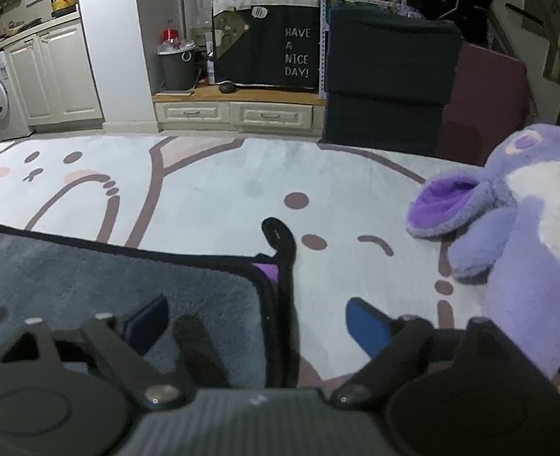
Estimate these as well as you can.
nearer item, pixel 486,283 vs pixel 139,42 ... pixel 486,283
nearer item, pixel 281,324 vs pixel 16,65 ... pixel 281,324
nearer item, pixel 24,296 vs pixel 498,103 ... pixel 24,296
